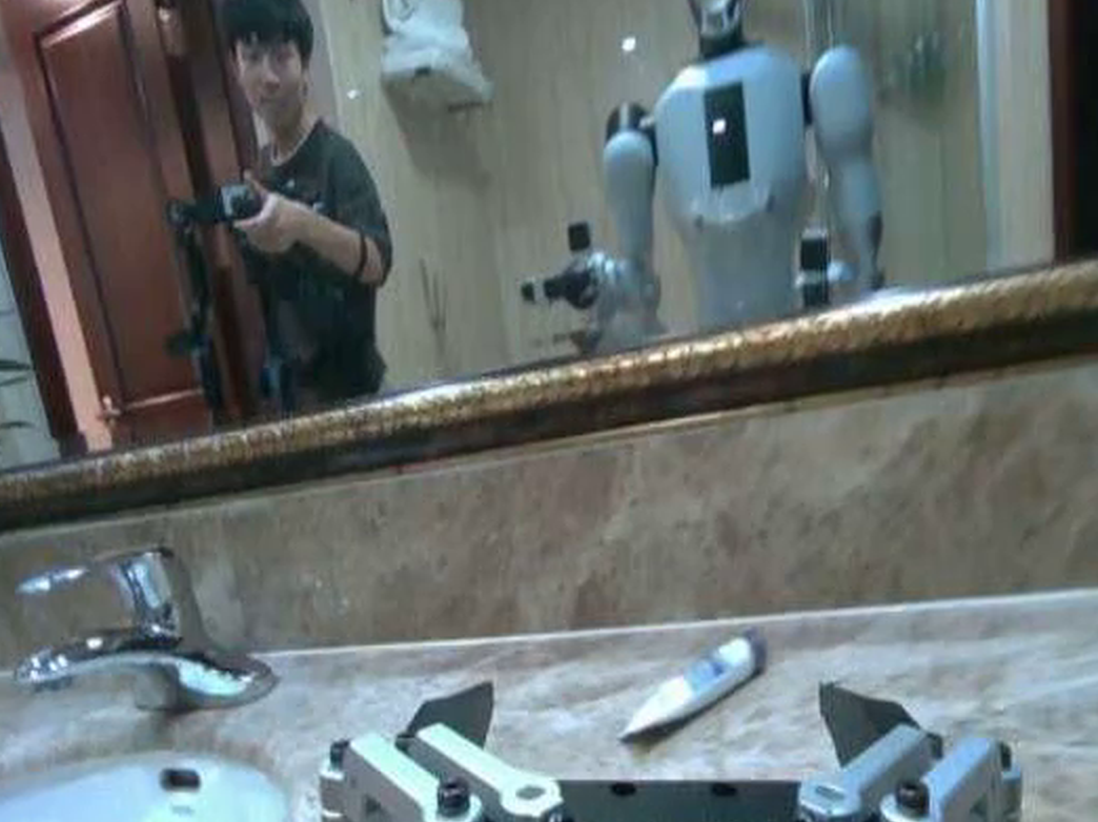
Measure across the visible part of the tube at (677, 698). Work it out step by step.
Real span: about 11.1 cm
Edge pixels: (624, 732), (763, 645)
Apparent span = sqrt((763 - 624)^2 + (732 - 645)^2) = 164 px
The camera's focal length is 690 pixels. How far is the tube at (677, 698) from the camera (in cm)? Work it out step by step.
Depth = focal length * real span / apparent span = 690 * 11.1 / 164 = 46.7 cm
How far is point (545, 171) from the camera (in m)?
2.994
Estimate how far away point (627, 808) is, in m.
0.132
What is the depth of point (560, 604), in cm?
60.5
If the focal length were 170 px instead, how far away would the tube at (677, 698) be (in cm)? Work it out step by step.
Depth = focal length * real span / apparent span = 170 * 11.1 / 164 = 11.5 cm
